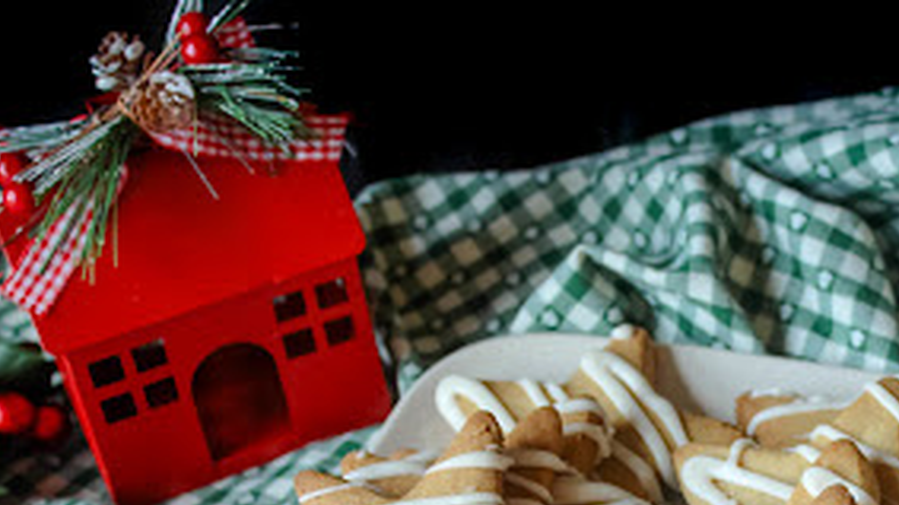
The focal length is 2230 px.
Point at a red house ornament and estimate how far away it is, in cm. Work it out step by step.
Position in the image: (208, 309)
Edges: (93, 452), (344, 119)
Apparent size = √((344 − 93)² + (452 − 119)²) = 417 px
Real size ≈ 12.1 cm
Depth = focal length × real size ÷ apparent size = 2230 × 12.1 ÷ 417 = 64.7 cm
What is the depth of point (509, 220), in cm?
75.7
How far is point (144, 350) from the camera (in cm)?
64.7
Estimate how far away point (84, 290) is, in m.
0.621
